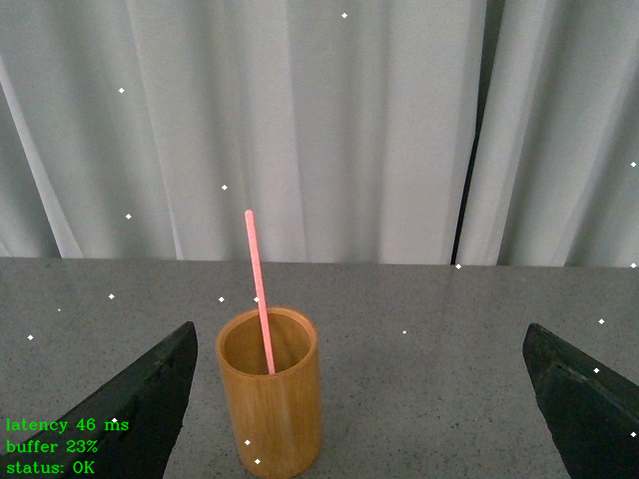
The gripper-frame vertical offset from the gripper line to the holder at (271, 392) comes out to 171 mm down.
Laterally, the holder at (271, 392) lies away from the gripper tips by 44 mm to the left.
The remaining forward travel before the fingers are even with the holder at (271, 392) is 122 mm.
